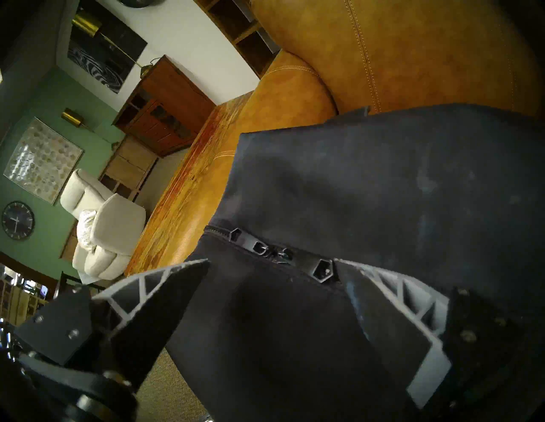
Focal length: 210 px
[request] Camera distance of the spot at 104,61? Reply in plain English.
[reply] From where the picture was taken, the spot at 104,61 is about 2.12 m away.
[request] Depth estimate for the spot at 187,166, please. Reply in plain English.
[reply] The spot at 187,166 lies at roughly 1.14 m from the camera.
[request] Compute the norm of the vector from the spot at 164,157 to the zipper near 259,247. Reply in plain English.
[reply] Between the spot at 164,157 and the zipper near 259,247, the distance is 3.74 m.
[request] camera to the zipper near 259,247 distance pls
Reply in plain English.
[reply] The zipper near 259,247 has a depth from the camera of 0.14 m.
[request] Can you tell if the spot at 224,147 is more than 0.2 m away from the camera? (Y/N)
[reply] Y
[request] how far away is the spot at 160,126 from the camera in this shot
Reply in plain English.
[reply] The camera is separated from the spot at 160,126 by 2.45 m.
[request] Does the camera see the spot at 151,114 from a shorter distance than the spot at 103,209? (Y/N)
[reply] N
[request] Could you estimate how far the spot at 164,157 is from the camera? Reply in plain English.
[reply] Measured from the camera, the spot at 164,157 is 3.33 m away.
